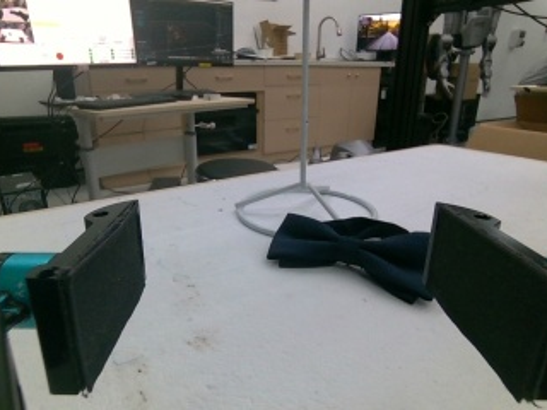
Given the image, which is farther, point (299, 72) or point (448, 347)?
point (299, 72)

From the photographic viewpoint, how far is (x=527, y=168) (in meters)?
0.563

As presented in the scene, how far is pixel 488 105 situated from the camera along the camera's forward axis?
14.044 feet

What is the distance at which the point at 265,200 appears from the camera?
410 mm

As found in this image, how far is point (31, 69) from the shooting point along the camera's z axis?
1.372 m

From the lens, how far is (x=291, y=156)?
3225 millimetres

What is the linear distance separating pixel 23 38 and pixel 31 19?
0.078 meters

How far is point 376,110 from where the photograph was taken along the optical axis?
365.2 centimetres

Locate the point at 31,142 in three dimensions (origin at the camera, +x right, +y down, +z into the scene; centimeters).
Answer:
(-157.5, -40.7, 229.8)

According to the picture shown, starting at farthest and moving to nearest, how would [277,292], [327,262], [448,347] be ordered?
[327,262] → [277,292] → [448,347]

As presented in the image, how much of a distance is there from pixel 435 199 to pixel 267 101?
8.728 feet

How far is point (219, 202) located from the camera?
0.403 meters

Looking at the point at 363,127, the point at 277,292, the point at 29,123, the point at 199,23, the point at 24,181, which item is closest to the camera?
the point at 277,292

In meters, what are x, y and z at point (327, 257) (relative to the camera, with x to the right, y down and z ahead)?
(0.038, 0.038, 0.272)

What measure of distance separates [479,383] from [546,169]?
1.639 ft

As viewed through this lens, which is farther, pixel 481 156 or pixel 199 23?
pixel 199 23

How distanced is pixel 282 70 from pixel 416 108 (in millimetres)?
1620

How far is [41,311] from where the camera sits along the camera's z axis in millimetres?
60

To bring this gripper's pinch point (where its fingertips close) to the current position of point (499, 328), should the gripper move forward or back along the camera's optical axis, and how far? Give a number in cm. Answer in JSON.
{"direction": "back", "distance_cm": 3.8}

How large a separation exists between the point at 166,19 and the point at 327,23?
2.164 m

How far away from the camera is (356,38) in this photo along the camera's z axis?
3.739m

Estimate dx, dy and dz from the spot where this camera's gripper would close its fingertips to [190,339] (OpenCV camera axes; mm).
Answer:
(-46, 65, 83)

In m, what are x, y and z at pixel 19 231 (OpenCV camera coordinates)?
(-0.230, 0.024, 0.319)

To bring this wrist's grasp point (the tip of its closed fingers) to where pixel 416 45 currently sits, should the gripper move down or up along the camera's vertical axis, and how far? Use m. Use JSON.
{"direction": "up", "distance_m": 0.619}

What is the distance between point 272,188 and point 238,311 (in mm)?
244

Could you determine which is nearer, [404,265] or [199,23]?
[404,265]

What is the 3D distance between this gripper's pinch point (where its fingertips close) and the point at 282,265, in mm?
164
